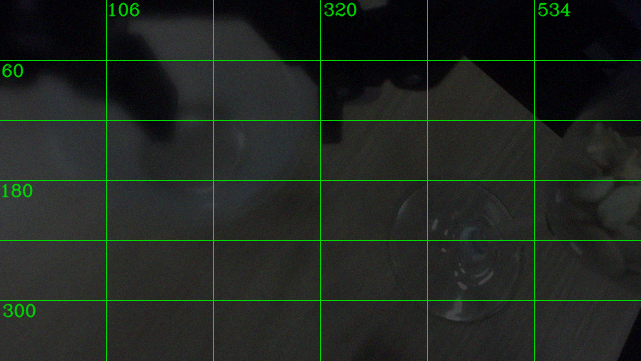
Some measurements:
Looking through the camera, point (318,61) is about ten centimetres away.
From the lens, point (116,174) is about twenty-one centimetres away.
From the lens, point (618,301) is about twenty-five centimetres away.
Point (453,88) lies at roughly twenty-seven centimetres from the camera.
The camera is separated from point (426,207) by twenty-four centimetres.
